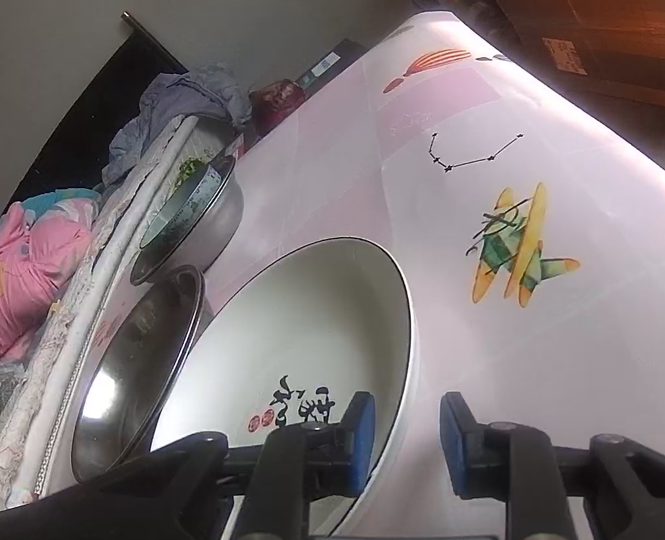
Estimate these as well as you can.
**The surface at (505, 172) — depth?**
244 millimetres

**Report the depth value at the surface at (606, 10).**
735 millimetres

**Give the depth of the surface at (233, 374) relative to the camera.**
226 millimetres

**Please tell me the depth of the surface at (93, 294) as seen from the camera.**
890 millimetres

